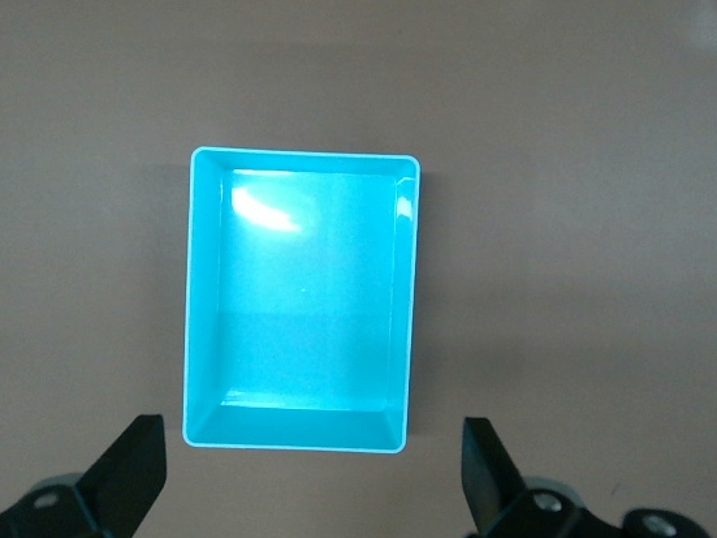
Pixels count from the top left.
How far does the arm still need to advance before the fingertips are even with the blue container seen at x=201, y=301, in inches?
Roughly 16.0 in.
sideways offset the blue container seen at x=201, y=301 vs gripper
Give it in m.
From here, 0.153 m to the left.
